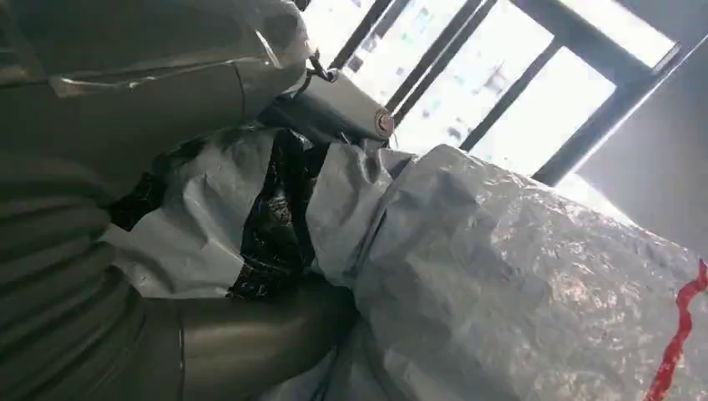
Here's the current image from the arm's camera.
distance from camera to the spot at pixel column 519, row 83: 2.39 m.
distance from camera to the spot at pixel column 517, row 115: 2.42 m.
the spot at pixel column 357, row 70 observed depth: 2.68 m.
distance the spot at pixel column 357, row 70 to the spot at pixel column 517, row 115: 1.19 m.
